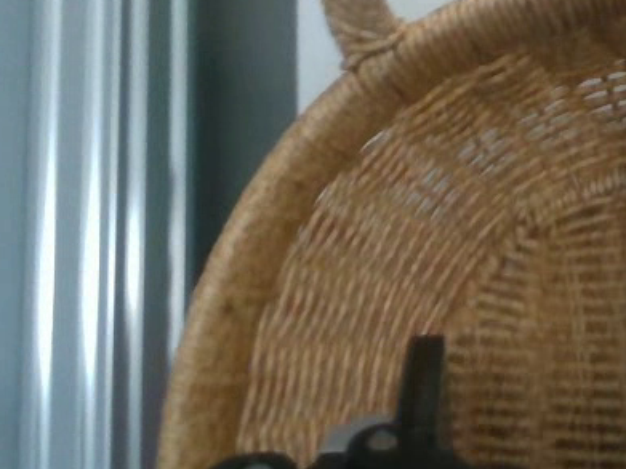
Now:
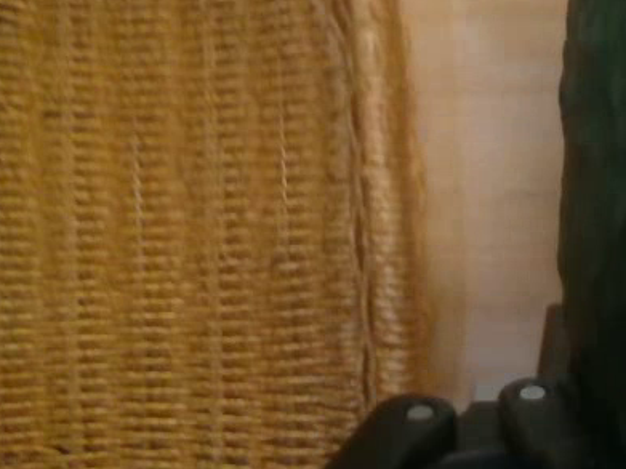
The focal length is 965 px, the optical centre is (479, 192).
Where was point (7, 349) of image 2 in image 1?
out of view
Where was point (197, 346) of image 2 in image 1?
out of view
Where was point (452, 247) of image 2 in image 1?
out of view
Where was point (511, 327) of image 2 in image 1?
out of view
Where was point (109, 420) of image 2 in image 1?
out of view
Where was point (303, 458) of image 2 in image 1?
out of view
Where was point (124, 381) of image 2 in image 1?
out of view
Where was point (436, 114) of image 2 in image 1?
out of view
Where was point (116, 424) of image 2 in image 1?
out of view
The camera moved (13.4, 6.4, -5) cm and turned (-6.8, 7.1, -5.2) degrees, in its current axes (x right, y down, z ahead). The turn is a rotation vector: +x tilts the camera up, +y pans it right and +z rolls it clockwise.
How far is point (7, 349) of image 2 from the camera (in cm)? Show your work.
Same point in image 1: out of view, so can't triangulate
Depth by eye: about 33.9 cm
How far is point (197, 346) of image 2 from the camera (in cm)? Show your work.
Same point in image 1: out of view, so can't triangulate
Depth by eye: about 32.5 cm
